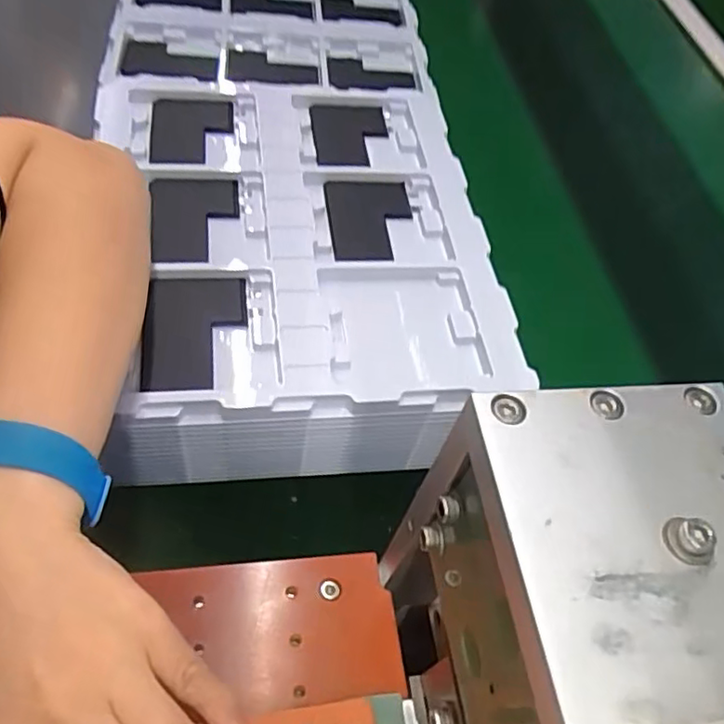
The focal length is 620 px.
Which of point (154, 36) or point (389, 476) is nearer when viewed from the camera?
point (389, 476)

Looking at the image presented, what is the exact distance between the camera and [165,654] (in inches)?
8.35

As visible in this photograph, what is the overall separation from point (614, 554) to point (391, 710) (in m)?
0.131

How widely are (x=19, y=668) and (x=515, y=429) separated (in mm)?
173

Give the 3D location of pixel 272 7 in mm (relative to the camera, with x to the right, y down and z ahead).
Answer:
(-97, -378, 694)

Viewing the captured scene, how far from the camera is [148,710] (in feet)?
0.645

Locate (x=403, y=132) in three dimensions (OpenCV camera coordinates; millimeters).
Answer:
(35, -193, 544)

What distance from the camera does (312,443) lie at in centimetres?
38.5

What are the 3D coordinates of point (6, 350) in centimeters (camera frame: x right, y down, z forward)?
(-18.0, -0.5, 30.9)

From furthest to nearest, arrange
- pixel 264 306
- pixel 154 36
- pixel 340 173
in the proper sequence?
pixel 154 36, pixel 340 173, pixel 264 306

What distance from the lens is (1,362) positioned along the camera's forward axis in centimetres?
31.1

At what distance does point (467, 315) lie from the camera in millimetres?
422

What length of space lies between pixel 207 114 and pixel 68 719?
0.459 m

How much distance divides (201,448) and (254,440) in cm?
3.3

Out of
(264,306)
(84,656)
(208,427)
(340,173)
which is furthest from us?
(340,173)

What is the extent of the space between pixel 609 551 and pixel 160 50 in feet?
2.237

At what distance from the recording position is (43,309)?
0.305 m

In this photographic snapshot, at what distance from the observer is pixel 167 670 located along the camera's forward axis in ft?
0.693

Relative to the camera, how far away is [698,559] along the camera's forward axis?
15.5 centimetres

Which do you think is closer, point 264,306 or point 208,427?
point 208,427

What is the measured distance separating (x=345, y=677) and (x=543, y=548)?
13.9cm

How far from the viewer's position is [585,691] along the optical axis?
132 mm

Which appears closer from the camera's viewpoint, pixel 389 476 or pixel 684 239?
pixel 389 476
